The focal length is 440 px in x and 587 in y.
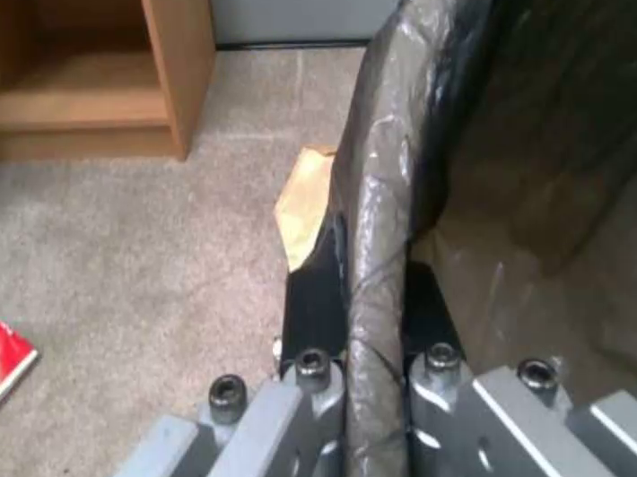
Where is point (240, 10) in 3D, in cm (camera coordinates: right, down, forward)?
(-17.4, -38.1, 97.1)

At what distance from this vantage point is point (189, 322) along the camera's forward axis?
1.996 feet

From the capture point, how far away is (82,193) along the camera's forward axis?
2.492ft

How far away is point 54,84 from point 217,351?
0.577m

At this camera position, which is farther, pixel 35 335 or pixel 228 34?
pixel 228 34

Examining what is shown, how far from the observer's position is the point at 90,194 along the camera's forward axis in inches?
29.89

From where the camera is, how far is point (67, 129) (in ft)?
2.616

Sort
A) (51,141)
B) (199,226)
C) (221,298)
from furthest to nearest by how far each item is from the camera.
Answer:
(51,141)
(199,226)
(221,298)

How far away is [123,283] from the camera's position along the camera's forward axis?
65.0cm

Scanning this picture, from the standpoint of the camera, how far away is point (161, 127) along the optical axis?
79.2 centimetres

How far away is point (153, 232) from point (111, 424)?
249 millimetres

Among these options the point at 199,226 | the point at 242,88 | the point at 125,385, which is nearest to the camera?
the point at 125,385

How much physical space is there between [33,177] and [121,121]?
0.182 m

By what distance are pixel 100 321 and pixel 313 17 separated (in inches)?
25.77

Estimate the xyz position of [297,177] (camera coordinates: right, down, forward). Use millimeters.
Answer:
(-35, -73, 694)

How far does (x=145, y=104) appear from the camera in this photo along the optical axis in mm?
802

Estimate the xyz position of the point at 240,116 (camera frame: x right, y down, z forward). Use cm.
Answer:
(-15.6, -18.2, 87.0)

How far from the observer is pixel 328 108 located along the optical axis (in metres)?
0.876

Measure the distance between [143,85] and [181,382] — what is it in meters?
0.484

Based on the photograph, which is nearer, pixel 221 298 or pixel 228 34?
pixel 221 298

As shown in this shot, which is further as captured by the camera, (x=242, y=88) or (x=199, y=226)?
(x=242, y=88)

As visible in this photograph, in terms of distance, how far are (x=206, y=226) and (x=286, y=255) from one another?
14.3cm

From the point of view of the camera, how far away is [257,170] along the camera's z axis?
778 mm
